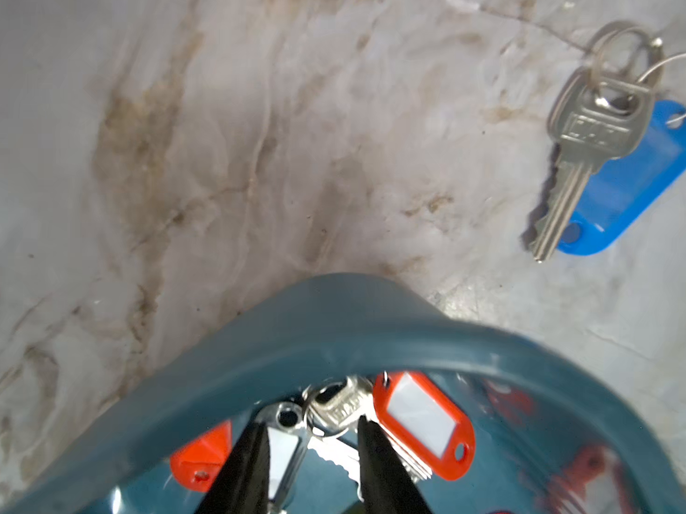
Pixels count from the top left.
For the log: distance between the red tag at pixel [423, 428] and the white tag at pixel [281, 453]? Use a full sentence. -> The Euclidean distance from the red tag at pixel [423, 428] to the white tag at pixel [281, 453] measures 5.0 cm.
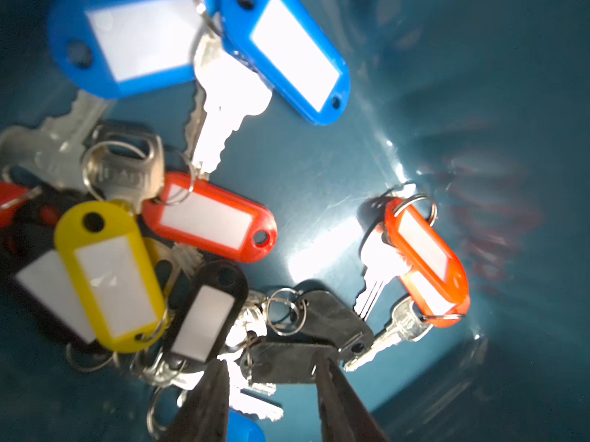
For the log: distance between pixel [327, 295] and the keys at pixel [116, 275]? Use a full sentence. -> The Euclidean distance from pixel [327, 295] to the keys at pixel [116, 275] measures 7.9 cm.
